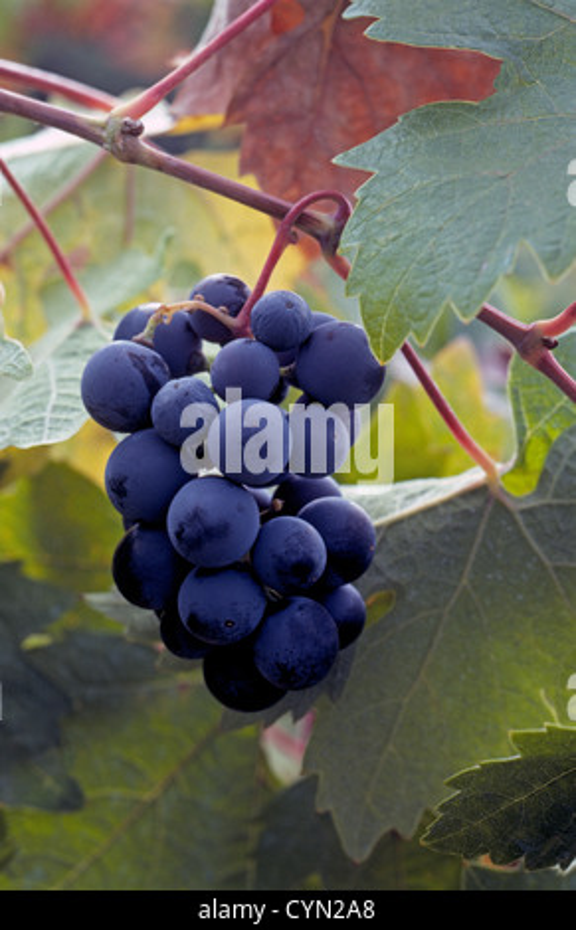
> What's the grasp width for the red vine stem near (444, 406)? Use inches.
0.1 in
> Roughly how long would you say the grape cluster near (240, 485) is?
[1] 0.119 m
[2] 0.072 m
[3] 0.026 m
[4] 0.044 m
2
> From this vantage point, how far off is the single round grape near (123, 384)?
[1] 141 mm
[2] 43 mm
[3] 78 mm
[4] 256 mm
4
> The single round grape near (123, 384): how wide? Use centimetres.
1.5 cm
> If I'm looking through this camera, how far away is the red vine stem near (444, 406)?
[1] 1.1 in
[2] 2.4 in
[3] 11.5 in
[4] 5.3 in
3
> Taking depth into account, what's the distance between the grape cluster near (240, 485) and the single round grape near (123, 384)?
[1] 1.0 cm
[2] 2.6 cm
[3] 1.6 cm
2
